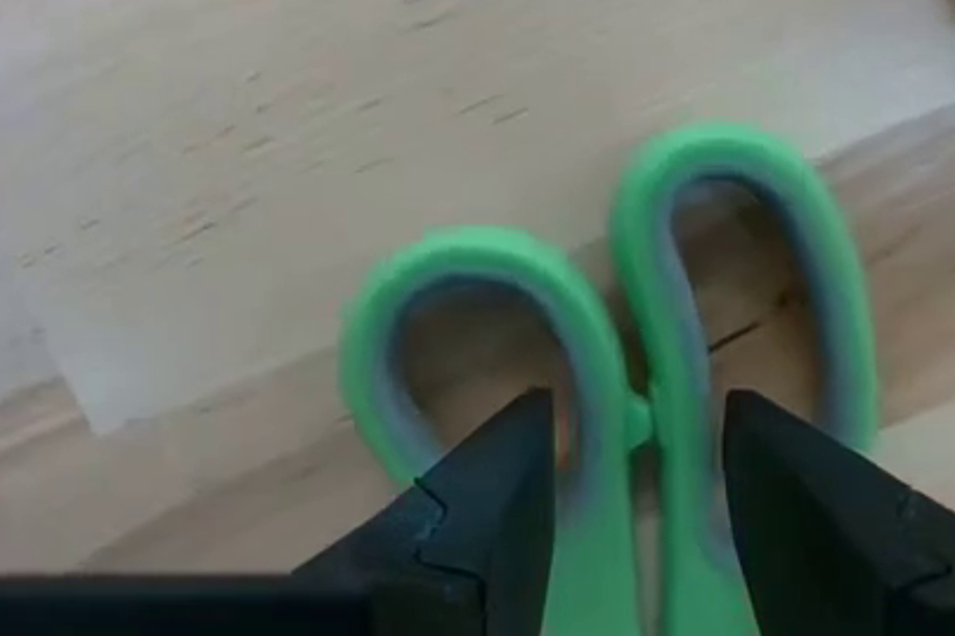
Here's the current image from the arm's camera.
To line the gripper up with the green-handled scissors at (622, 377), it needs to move 0.4 cm to the left.
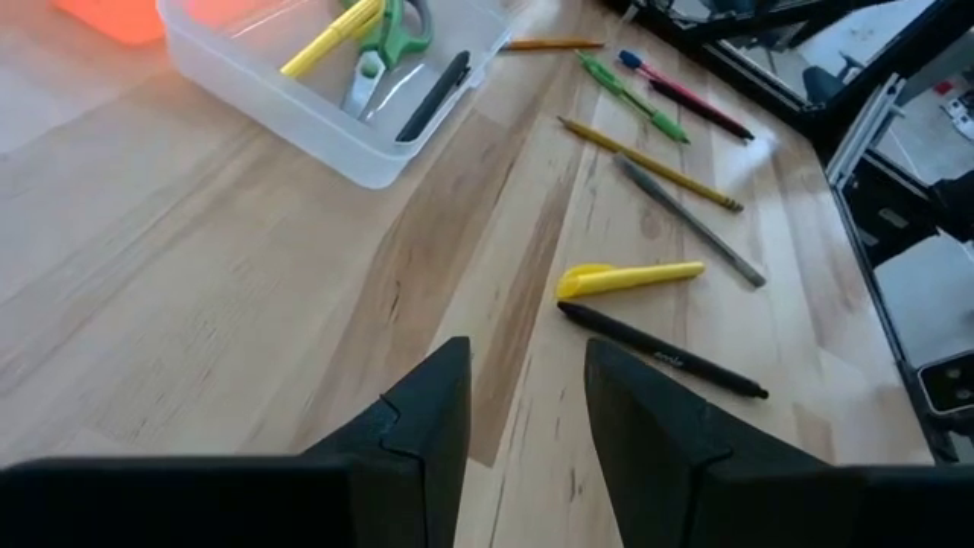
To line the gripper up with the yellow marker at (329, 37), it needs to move 10.4 cm to the left.
